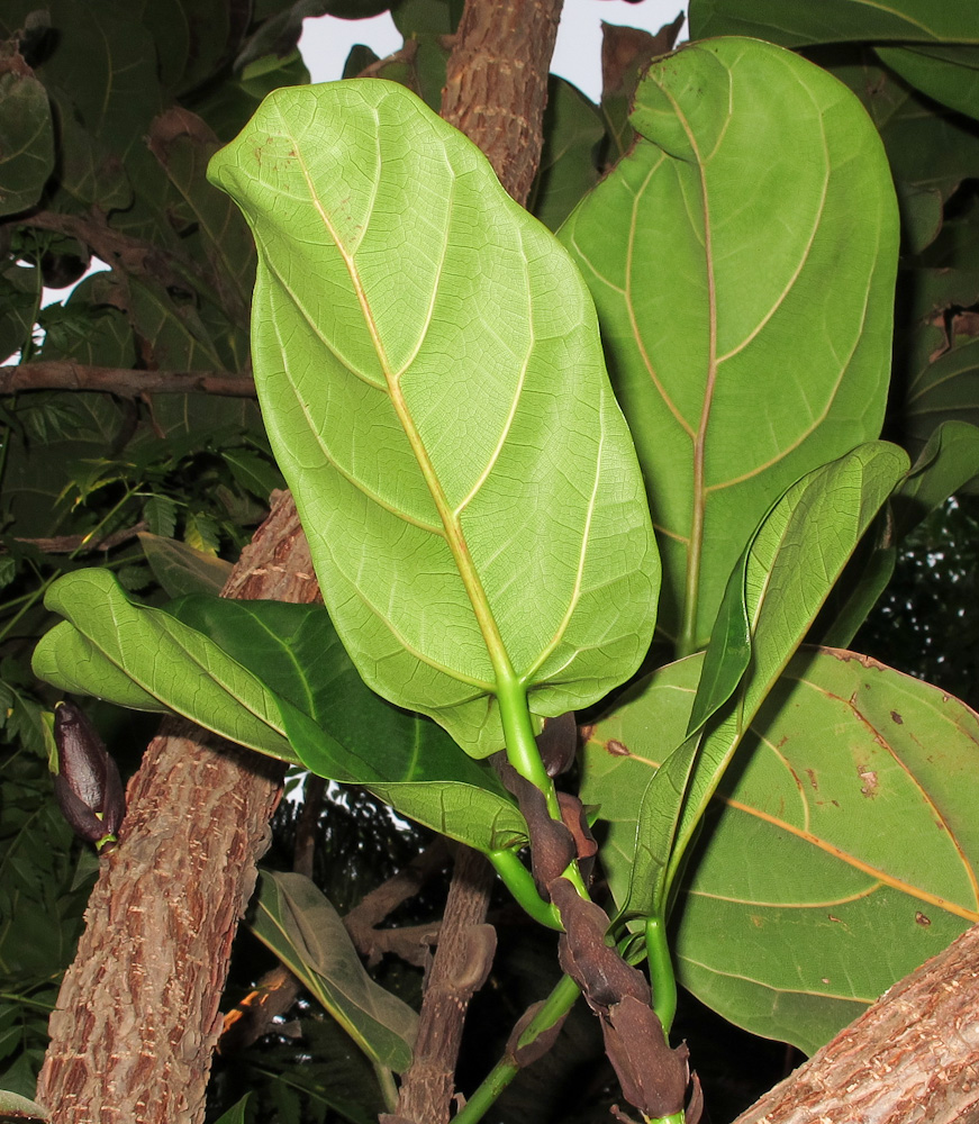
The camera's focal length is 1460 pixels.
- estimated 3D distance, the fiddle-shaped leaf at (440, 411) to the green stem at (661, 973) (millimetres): 206
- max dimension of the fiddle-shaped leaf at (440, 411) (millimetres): 225
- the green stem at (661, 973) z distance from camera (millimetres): 502
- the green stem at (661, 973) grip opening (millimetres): 8
